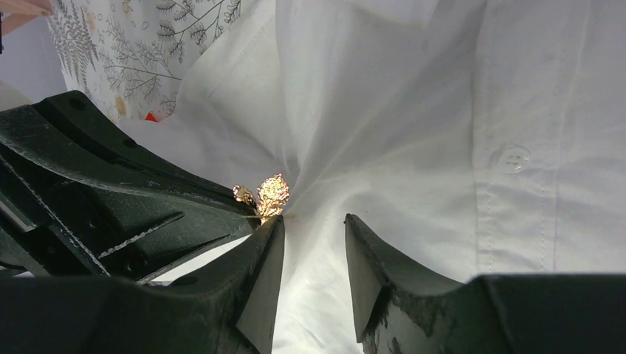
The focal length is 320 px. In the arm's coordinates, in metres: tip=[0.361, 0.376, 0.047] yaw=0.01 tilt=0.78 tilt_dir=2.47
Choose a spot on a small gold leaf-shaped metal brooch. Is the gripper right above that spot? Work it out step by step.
Small gold leaf-shaped metal brooch: at (272, 191)
Where the gripper would land: (352, 194)
Offset right in the picture ≈ -0.022 m
Offset up in the picture ≈ 0.010 m
Picture right, in the arm's axes = (cos(yaw), sin(yaw)) = (cos(0.01), sin(0.01)) = (1.000, 0.010)
Picture up, in the arm's axes = (-sin(yaw), cos(yaw)) = (-0.010, 1.000)
Move = offset right × picture right + offset up × picture up = -0.022 × (1.000, 0.010) + 0.010 × (-0.010, 1.000) = (-0.022, 0.010) m
Goal = tip + move = (0.361, 0.376) + (-0.022, 0.010) = (0.339, 0.386) m
Length of the move = √((-0.022)² + 0.010²) = 0.024 m
Lined up (within 0.02 m)? 0.024 ≥ 0.02, so no
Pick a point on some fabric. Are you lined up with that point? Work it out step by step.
Fabric: at (433, 121)
Where the gripper would land: (352, 194)
Offset right in the picture ≈ 0.037 m
Offset up in the picture ≈ 0.046 m
Picture right, in the arm's axes = (cos(yaw), sin(yaw)) = (cos(0.01), sin(0.01)) = (1.000, 0.010)
Picture up, in the arm's axes = (-sin(yaw), cos(yaw)) = (-0.010, 1.000)
Move = offset right × picture right + offset up × picture up = 0.037 × (1.000, 0.010) + 0.046 × (-0.010, 1.000) = (0.037, 0.046) m
Goal = tip + move = (0.361, 0.376) + (0.037, 0.046) = (0.398, 0.422) m
Length of the move = √(0.037² + 0.046²) = 0.059 m
Lined up (within 0.02 m)? 0.059 ≥ 0.02, so no
